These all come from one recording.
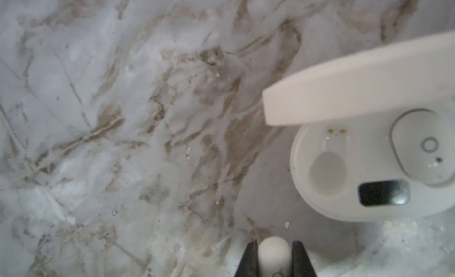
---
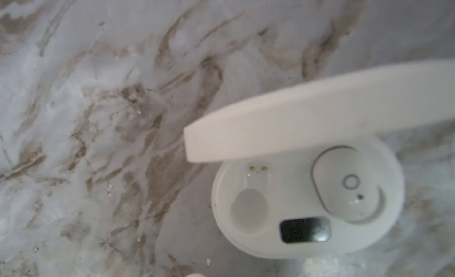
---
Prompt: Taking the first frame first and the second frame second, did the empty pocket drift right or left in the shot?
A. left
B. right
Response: A

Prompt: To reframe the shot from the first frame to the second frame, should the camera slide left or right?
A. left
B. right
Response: B

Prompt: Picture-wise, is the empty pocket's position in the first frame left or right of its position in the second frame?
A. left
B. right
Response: B

